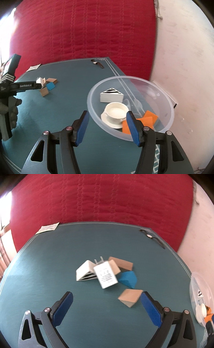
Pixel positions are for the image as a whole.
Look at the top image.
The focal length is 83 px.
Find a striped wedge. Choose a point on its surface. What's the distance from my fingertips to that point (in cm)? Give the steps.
Where the fingertips would meet: at (107, 113), depth: about 12.9 cm
Striped wedge: at (111, 95), depth: about 21.0 cm
Ahead = object depth - fingertip depth = 21.0 - 12.9 = 8.1 cm
Right of the fingertips: about 1.2 cm
Down from the fingertips: about -2.4 cm
Total distance = sqrt(ahead^2 + right^2 + down^2) = sqrt(8.1^2 + 1.2^2 + (-2.4)^2) = 8.5 cm
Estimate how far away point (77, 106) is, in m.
0.207
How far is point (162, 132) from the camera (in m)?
0.109
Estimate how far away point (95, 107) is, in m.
0.192
